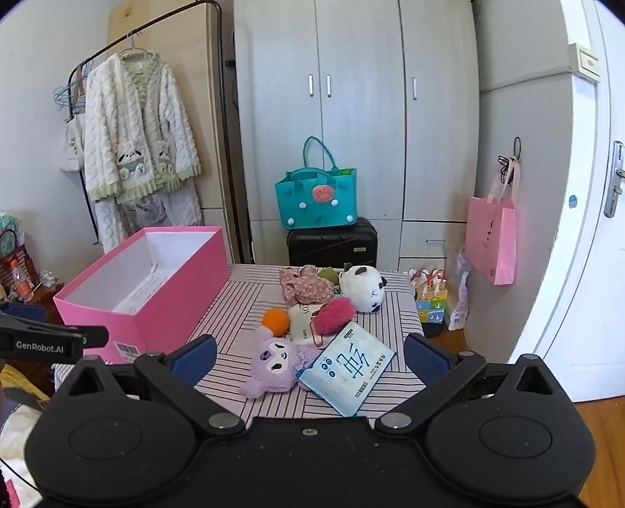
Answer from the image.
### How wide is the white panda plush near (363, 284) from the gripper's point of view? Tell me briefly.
I'd put it at 2.9 inches.

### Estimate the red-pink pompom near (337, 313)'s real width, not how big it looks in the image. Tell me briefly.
About 1.6 inches, judging by the image.

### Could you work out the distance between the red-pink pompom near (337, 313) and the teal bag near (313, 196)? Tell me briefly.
~29.2 inches

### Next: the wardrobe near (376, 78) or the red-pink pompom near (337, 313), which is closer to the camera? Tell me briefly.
The red-pink pompom is closer.

